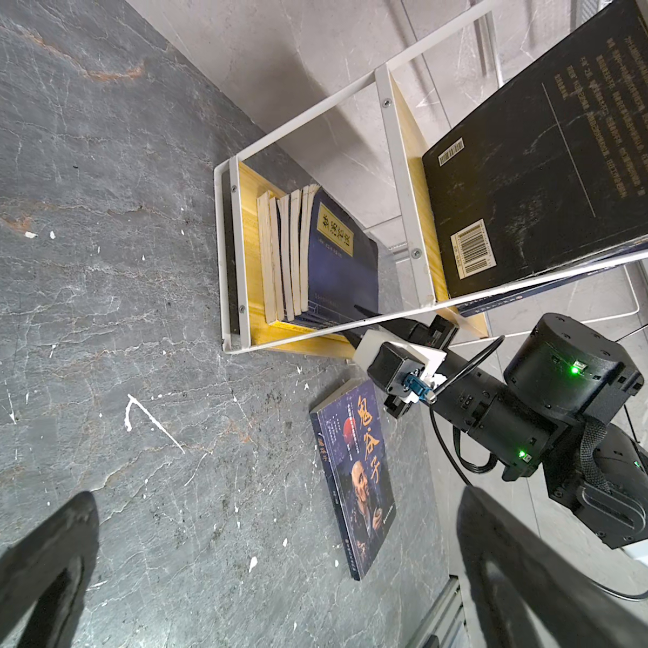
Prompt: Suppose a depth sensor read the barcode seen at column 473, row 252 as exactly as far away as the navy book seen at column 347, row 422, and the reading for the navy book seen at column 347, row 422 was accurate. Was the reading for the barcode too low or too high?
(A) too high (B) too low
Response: A

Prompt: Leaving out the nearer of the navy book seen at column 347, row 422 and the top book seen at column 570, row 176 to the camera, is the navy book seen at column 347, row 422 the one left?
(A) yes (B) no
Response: A

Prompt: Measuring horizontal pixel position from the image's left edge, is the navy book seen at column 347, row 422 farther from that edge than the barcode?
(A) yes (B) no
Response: B

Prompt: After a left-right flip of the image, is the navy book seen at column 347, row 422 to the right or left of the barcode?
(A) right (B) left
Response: A

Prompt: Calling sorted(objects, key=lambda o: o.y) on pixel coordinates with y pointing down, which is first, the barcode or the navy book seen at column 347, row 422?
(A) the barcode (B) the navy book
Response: A

